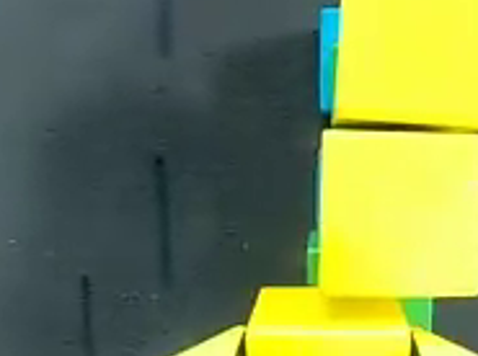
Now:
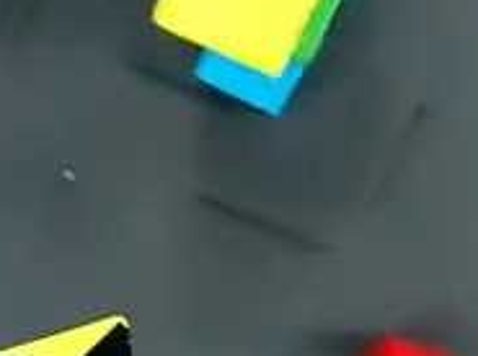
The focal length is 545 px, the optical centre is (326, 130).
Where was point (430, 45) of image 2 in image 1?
out of view
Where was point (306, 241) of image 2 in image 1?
out of view
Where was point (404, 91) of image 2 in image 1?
out of view
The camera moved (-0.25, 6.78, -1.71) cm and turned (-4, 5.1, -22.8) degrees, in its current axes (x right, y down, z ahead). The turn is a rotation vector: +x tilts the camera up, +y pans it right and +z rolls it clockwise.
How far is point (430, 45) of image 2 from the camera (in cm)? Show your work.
Match in image 1: out of view, so can't triangulate
Estimated depth ≈ 20.7 cm
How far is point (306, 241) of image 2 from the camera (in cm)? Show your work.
Match in image 1: out of view, so can't triangulate
Estimated depth ≈ 20.6 cm
